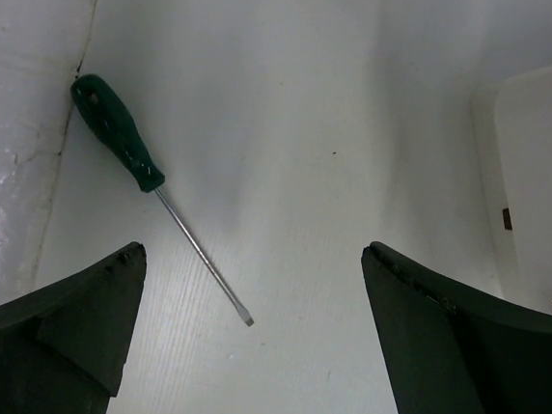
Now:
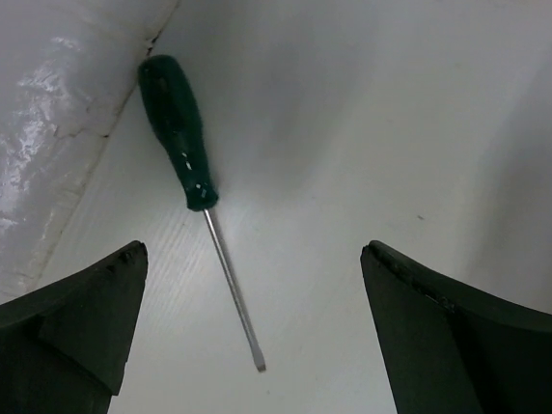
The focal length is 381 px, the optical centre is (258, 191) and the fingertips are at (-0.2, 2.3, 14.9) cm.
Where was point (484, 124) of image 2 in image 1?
[356, 68]
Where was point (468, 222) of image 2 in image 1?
[373, 146]
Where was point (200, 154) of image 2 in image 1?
[138, 143]
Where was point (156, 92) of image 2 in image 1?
[91, 105]
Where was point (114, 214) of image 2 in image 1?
[83, 219]
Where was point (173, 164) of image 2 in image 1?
[118, 158]
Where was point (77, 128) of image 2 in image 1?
[33, 153]
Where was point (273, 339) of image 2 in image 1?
[251, 293]
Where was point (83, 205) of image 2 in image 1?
[54, 217]
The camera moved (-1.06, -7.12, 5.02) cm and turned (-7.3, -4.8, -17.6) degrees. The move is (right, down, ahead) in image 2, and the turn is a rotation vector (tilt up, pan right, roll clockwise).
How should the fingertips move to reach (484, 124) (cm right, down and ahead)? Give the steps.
Same point in image 1: (356, 68)
Lens distortion: small
With the camera's turn undone = (356, 68) rotated by (7.3, 4.8, 17.6) degrees = (439, 52)
Disparity in y = 52 - 124 = -72 px
Pixels from centre = 52 - 191 = -139 px
Depth = (focal length × move down - pixels from centre × move ahead) / disparity = (381 × (-7.12) - (-139) × 5.02) / (-72) = (-2712.72 - (-697.78)) / (-72) = -2014.94 / (-72) = 28.0 cm
Right of the camera ≈ 16.9 cm
Down from the camera ≈ -5.0 cm
From the fingertips = (right, down, depth) - fingertips = (16.9, -5.0, 28.0) - (-0.2, 2.3, 14.9) = (17.1, -7.3, 13.1) cm
Between the fingers? no
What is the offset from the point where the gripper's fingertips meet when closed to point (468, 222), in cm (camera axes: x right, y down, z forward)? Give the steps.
Same point in image 1: (373, 146)
Lens distortion: small
With the camera's turn undone = (373, 146) rotated by (7.3, 4.8, 17.6) degrees = (427, 139)
Disparity in y = 139 - 222 = -83 px
Pixels from centre = 139 - 191 = -52 px
Depth = (focal length × move down - pixels from centre × move ahead) / disparity = (381 × (-7.12) - (-52) × 5.02) / (-83) = (-2712.72 - (-261.04)) / (-83) = -2451.68 / (-83) = 29.5 cm
Right of the camera = (x - centre x) × depth / focal length = (468 - 258) × 29.5 / 381 = 16.3 cm
Down from the camera = (y - centre y) × depth / focal length = (222 - 191) × 29.5 / 381 = 2.4 cm
From the fingertips = (right, down, depth) - fingertips = (16.3, 2.4, 29.5) - (-0.2, 2.3, 14.9) = (16.5, 0.1, 14.6) cm
Between the fingers? no
